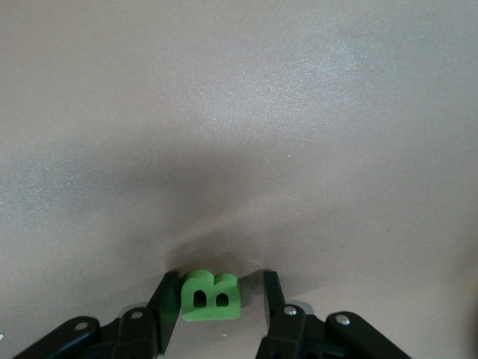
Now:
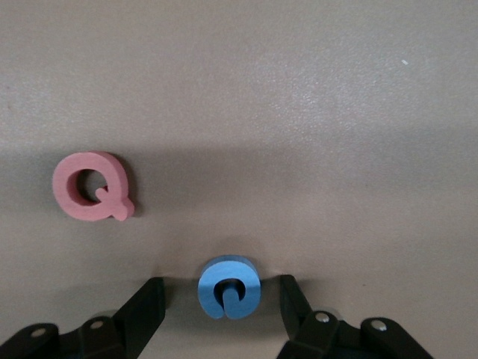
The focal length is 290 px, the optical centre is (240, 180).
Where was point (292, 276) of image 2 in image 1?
on the gripper
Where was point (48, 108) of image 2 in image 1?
out of view
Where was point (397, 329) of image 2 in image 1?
on the gripper
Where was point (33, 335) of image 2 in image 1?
on the gripper
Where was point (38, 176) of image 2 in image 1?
out of view
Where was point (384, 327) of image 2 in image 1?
on the gripper
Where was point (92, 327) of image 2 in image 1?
on the gripper
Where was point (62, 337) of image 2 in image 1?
on the gripper
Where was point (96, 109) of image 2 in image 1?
out of view
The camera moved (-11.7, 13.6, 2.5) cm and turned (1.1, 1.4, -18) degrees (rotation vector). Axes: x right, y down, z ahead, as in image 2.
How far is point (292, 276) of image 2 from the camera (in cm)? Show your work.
Match in image 1: it moves with the camera, so can't triangulate
Depth by eye: about 14.7 cm
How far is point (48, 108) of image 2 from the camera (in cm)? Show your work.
Match in image 1: out of view, so can't triangulate
Depth by eye: about 13.3 cm
